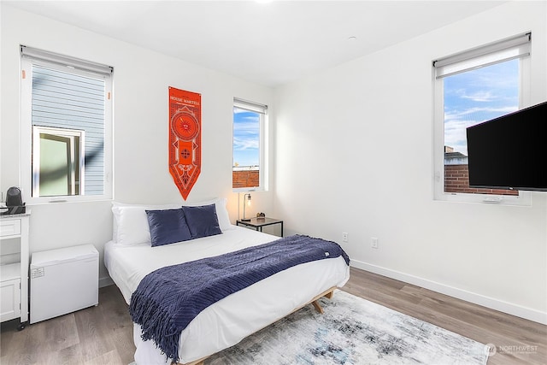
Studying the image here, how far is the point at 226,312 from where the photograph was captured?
1593 millimetres

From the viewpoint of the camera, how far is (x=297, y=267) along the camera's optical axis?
2080mm

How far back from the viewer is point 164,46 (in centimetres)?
313

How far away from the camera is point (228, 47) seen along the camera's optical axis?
3.16 metres

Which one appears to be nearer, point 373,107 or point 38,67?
point 38,67

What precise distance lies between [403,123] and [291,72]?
71.1 inches

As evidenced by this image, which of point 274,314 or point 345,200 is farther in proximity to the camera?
point 345,200

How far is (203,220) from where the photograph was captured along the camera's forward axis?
3.09m

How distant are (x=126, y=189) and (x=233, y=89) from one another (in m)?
2.13

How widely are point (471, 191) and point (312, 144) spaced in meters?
2.06

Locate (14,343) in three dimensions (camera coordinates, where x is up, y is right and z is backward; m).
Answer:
(-1.18, -1.90, -1.93)

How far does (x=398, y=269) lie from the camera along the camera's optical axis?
3.12 metres

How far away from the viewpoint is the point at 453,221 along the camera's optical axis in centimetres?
271

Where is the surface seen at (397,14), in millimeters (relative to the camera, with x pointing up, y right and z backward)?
(1614, 1184, -2523)

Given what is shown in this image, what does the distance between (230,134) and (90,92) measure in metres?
1.78

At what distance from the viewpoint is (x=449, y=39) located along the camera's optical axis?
107 inches

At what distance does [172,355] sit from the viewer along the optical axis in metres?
1.37

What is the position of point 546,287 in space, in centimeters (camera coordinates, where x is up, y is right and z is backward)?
(-88, 230, -221)

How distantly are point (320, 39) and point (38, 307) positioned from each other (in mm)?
3722

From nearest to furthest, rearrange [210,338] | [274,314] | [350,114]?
[210,338] → [274,314] → [350,114]

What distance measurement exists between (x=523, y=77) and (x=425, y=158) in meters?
1.04

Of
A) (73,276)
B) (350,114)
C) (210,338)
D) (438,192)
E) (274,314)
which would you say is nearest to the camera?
(210,338)

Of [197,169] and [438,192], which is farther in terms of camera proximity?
[197,169]
